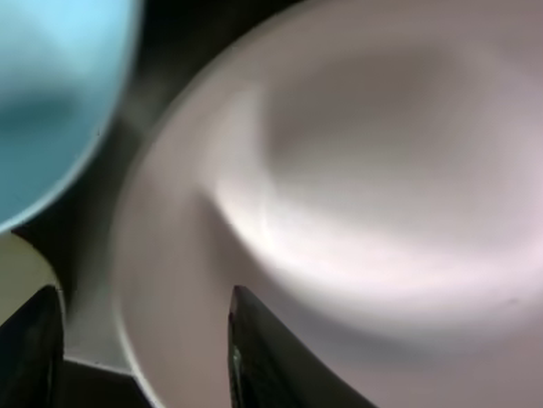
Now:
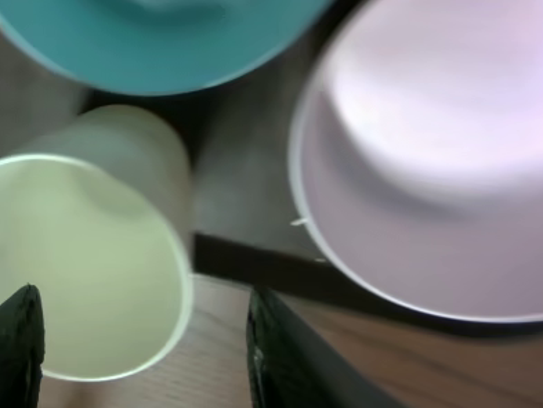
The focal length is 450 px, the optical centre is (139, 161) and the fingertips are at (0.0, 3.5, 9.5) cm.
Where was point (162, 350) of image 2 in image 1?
out of view
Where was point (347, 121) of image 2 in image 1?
[245, 236]
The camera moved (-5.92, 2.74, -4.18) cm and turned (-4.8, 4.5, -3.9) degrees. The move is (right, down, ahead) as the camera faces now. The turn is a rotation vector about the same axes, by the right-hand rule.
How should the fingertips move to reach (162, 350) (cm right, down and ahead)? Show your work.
In image 1: out of view, so can't triangulate
Depth ≈ 12.6 cm
Right of the camera = (x - centre x) × depth / focal length = (162 - 139) × 12.6 / 450 = 0.6 cm
Down from the camera = (y - centre y) × depth / focal length = (350 - 161) × 12.6 / 450 = 5.3 cm
From the fingertips = (right, down, depth) - fingertips = (0.6, 5.3, 12.6) - (0.0, 3.5, 9.5) = (0.6, 1.8, 3.1) cm
Between the fingers? no
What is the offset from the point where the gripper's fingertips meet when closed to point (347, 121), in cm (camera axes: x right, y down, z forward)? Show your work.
In image 1: (245, 236)
Lens distortion: small
Without the rotation = (245, 236) rotated by (4.8, -4.5, 3.9) degrees = (203, 203)
Shift in x = 203 - 347 = -144 px
Pixels from centre = 203 - 139 = 64 px
Depth = (focal length × move right - pixels from centre × move ahead) / shift = (450 × (-5.92) - 64 × (-4.18)) / (-144) = (-2664 - (-267.52)) / (-144) = -2396.48 / (-144) = 16.6 cm
Right of the camera = (x - centre x) × depth / focal length = (347 - 139) × 16.6 / 450 = 7.7 cm
Down from the camera = (y - centre y) × depth / focal length = (121 - 161) × 16.6 / 450 = -1.5 cm
From the fingertips = (right, down, depth) - fingertips = (7.7, -1.5, 16.6) - (0.0, 3.5, 9.5) = (7.7, -5.0, 7.1) cm
Between the fingers? no
